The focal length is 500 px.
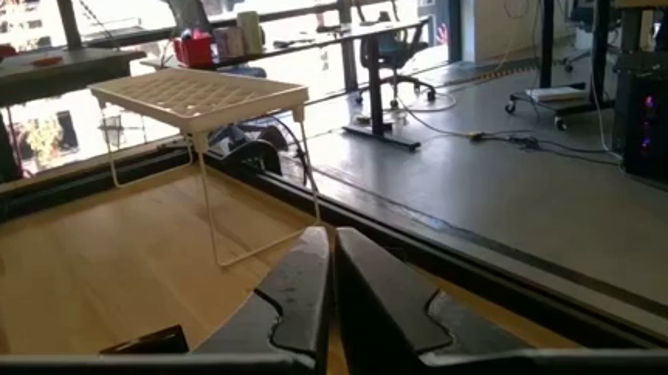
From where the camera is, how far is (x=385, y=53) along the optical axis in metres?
3.858

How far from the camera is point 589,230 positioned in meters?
2.260

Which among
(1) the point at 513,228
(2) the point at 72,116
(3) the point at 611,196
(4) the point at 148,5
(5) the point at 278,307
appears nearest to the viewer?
(5) the point at 278,307

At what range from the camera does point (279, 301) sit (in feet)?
0.233

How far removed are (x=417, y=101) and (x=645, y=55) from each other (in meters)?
1.826

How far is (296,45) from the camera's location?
2.965m

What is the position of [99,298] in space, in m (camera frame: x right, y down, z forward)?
(-0.219, 0.104, 0.455)

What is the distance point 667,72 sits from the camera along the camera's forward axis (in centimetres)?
258.4

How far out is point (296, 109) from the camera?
49.5 cm

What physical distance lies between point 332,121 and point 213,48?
1458 mm

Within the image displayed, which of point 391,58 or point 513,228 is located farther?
point 391,58

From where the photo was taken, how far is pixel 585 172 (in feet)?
9.270

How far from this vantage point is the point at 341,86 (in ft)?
12.799

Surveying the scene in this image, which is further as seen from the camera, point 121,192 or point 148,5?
point 148,5

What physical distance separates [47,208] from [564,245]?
2008 mm

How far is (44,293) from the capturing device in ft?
1.533

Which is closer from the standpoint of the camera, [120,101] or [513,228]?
[120,101]

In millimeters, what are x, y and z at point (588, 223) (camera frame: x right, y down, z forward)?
(1105, 156, 2302)

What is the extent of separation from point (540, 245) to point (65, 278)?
201.7 cm

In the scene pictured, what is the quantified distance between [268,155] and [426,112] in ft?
11.727

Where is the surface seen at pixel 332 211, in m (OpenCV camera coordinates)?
(-0.003, 0.026, 0.557)

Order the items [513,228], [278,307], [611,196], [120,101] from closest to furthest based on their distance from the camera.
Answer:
[278,307] < [120,101] < [513,228] < [611,196]

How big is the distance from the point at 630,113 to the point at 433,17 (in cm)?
226.4
